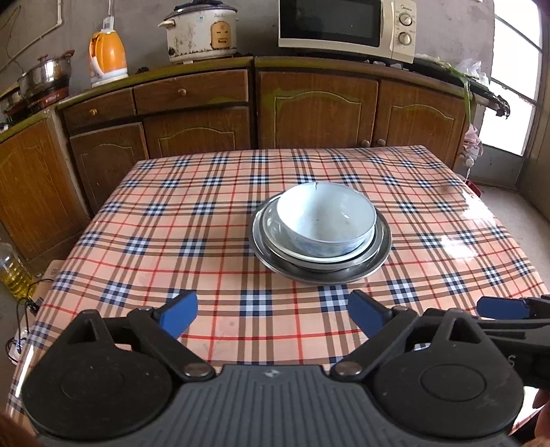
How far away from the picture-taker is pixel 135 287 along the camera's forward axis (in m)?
0.324

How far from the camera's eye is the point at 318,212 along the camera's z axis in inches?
13.91

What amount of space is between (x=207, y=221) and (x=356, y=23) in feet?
2.519

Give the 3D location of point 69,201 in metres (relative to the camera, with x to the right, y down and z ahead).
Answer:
(-0.893, -0.143, 0.852)

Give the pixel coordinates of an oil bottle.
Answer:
(12, 271)

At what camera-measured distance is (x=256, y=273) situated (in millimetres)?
354

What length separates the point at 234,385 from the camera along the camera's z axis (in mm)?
54

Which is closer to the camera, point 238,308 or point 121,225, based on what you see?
point 238,308

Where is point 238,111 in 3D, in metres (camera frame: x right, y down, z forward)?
(-0.111, -0.382, 0.732)

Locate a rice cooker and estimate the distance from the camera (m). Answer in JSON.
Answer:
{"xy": [201, 31], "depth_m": 0.654}

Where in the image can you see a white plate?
(275, 225)

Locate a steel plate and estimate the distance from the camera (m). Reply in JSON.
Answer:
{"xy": [380, 254], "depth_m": 0.335}

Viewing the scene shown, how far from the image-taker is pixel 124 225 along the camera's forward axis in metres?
0.419

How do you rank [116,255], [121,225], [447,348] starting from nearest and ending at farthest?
1. [447,348]
2. [116,255]
3. [121,225]

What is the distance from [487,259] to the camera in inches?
13.87

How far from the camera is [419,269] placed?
0.347m

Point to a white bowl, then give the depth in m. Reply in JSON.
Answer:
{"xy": [325, 216], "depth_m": 0.348}

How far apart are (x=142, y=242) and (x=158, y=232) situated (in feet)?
0.116

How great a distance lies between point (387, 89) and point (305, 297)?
2.328ft

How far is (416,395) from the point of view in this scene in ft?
0.149

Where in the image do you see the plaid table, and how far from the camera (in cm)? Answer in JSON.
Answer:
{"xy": [171, 213], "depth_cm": 45.4}

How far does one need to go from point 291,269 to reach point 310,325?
0.246ft

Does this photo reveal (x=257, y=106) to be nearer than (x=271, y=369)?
No
